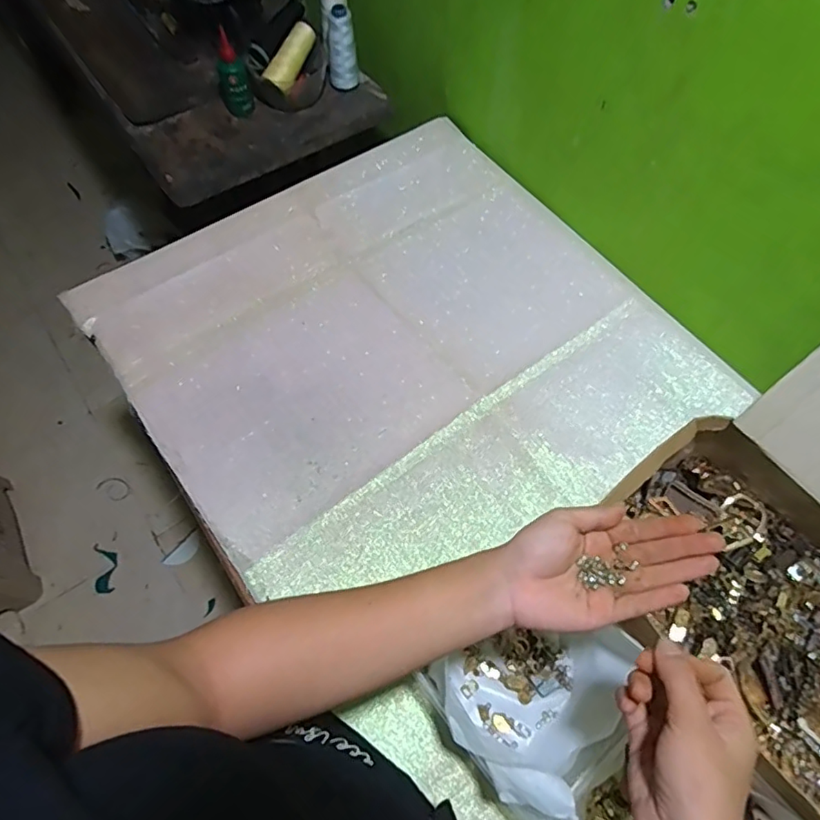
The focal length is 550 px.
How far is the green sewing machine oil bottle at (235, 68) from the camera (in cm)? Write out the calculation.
Edge pixels: (219, 25), (245, 117)
Real size: about 14.5 cm
Size in pixels = sqrt((245 - 219)^2 + (117 - 25)^2) = 96 px
Distance = focal length * real size / size in pixels = 550 * 14.5 / 96 = 83.1 cm
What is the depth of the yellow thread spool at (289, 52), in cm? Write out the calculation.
Edge pixels: (312, 27), (274, 85)
Real size: about 10.7 cm
Size in pixels = sqrt((312 - 274)^2 + (85 - 27)^2) = 69 px
Distance = focal length * real size / size in pixels = 550 * 10.7 / 69 = 85.3 cm
